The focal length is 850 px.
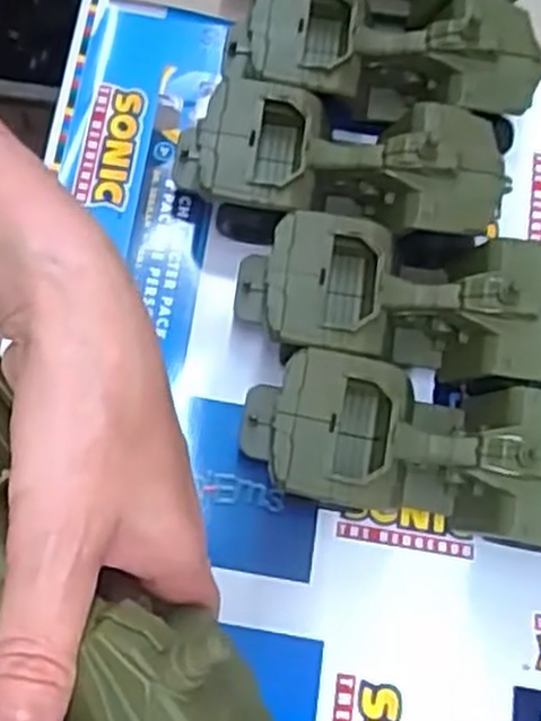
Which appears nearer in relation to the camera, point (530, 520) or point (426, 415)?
point (530, 520)

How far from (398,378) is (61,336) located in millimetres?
274

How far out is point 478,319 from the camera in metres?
0.474

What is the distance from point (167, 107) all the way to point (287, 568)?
305 mm

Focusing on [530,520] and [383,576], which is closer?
[530,520]

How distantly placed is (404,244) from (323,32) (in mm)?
147

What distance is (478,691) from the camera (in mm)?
494

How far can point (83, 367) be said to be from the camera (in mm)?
217

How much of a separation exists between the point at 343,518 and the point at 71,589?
31.2 cm

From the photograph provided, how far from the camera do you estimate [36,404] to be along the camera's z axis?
213 millimetres

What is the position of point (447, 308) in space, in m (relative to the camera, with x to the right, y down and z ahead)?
(0.096, -0.029, 0.477)

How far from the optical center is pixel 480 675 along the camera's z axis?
0.496 meters

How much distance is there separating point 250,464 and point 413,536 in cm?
10.3

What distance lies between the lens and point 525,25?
525 millimetres

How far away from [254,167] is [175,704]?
34.6 centimetres

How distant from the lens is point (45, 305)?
22.0cm

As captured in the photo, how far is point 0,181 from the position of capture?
23.3 centimetres

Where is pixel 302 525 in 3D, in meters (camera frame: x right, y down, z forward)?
(0.017, 0.096, 0.508)

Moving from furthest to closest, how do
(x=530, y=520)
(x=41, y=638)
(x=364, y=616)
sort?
(x=364, y=616) → (x=530, y=520) → (x=41, y=638)

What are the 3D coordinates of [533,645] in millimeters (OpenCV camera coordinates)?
(146, 159, 503)

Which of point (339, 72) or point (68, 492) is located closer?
point (68, 492)

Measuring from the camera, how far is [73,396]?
21.4cm

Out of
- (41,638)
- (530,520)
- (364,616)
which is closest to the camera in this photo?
(41,638)
